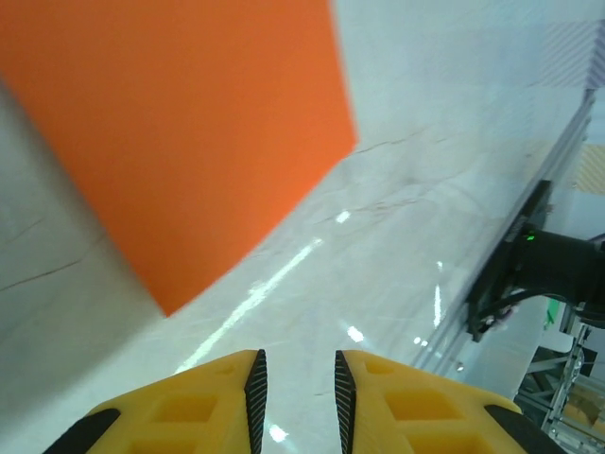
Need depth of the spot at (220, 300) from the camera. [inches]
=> The camera is 4.6 inches from the spot at (220, 300).
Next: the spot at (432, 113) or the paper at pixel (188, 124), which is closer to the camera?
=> The closer one is the paper at pixel (188, 124).
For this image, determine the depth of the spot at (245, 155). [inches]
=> Approximately 4.3 inches.
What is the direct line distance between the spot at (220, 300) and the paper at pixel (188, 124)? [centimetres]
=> My estimate is 5.4 centimetres.
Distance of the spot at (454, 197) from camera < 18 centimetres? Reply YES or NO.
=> NO
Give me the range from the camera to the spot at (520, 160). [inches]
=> 12.8 inches, roughly.
